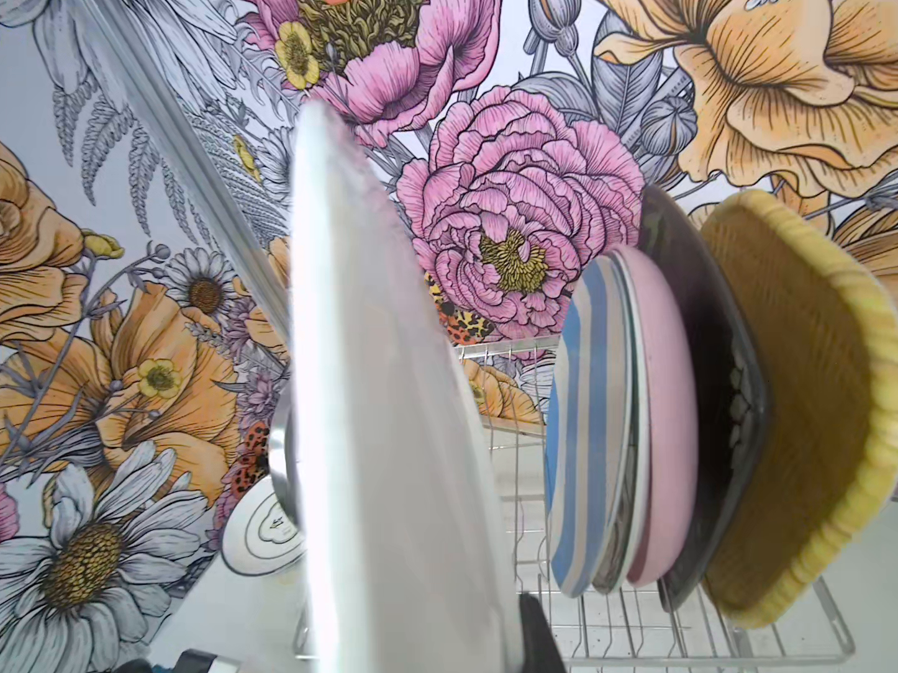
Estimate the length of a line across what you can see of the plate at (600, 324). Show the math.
True size ≈ 18.4 cm
Opposite edges: (570, 596), (607, 255)
Size in pixels = sqrt((607 - 570)^2 + (596 - 255)^2) = 343 px
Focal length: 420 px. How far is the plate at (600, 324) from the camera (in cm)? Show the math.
Depth = focal length * true size / size in pixels = 420 * 18.4 / 343 = 22.5 cm
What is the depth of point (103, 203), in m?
0.544
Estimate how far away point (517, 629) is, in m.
0.084
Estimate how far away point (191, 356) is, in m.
0.660
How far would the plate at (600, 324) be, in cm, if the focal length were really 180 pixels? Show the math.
Depth = focal length * true size / size in pixels = 180 * 18.4 / 343 = 9.7 cm
